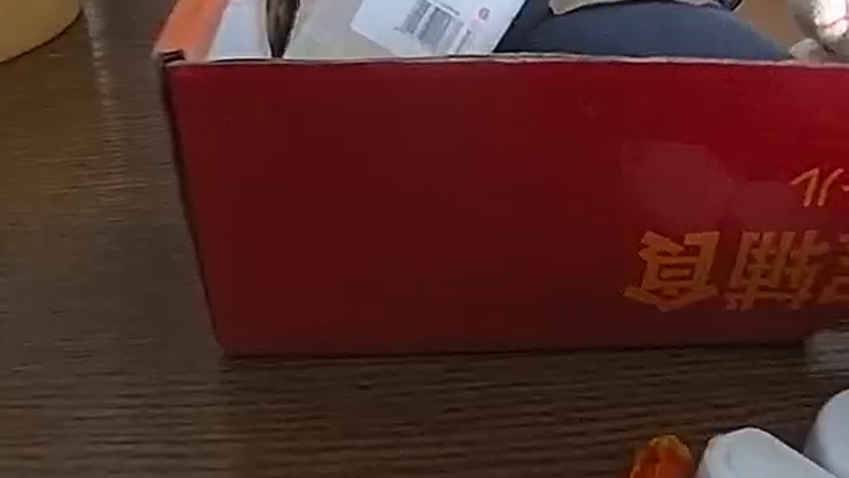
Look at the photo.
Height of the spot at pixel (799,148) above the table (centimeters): 5.4
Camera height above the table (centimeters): 14.5
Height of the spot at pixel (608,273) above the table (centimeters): 2.4
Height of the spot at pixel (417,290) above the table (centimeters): 2.0
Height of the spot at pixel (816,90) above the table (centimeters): 6.6
